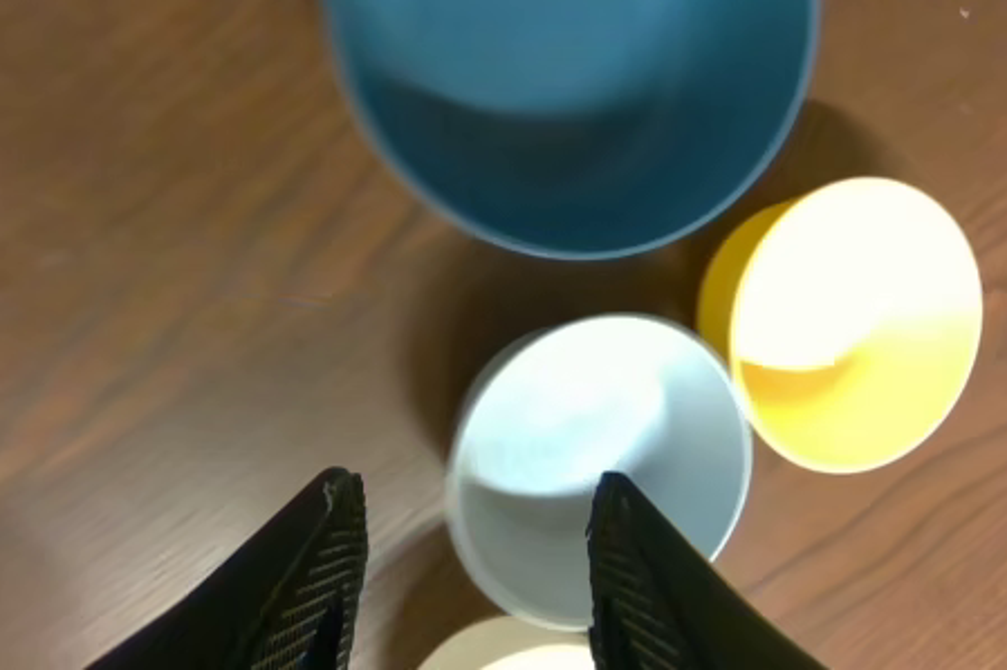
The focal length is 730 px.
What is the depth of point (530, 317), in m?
0.302
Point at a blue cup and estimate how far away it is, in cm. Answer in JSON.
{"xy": [573, 1], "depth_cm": 29.2}
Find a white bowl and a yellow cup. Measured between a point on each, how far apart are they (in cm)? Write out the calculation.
White bowl: at (602, 397), depth ≈ 31.1 cm
Yellow cup: at (842, 296), depth ≈ 33.3 cm
Difference in the image plane ≈ 12.2 cm
Depth difference = 33.3 - 31.1 = 2.2 cm
Total distance = sqrt(difference in the image plane^2 + depth difference^2) = sqrt(12.2^2 + 2.2^2) = 12.4 cm
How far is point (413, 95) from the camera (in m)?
0.279
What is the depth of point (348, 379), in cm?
28.7
